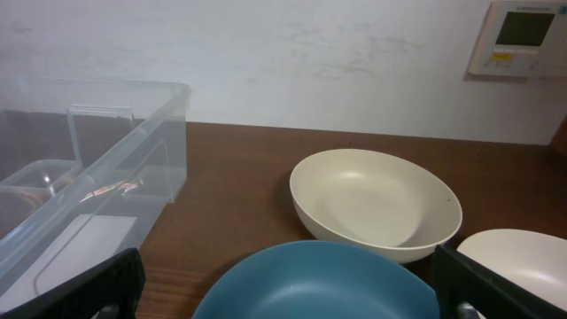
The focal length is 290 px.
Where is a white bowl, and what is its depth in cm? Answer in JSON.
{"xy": [375, 204], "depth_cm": 40.1}
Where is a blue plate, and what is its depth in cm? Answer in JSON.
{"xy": [312, 279], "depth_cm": 26.9}
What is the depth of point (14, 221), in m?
0.336
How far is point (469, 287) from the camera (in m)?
0.075
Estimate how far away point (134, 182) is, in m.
0.283
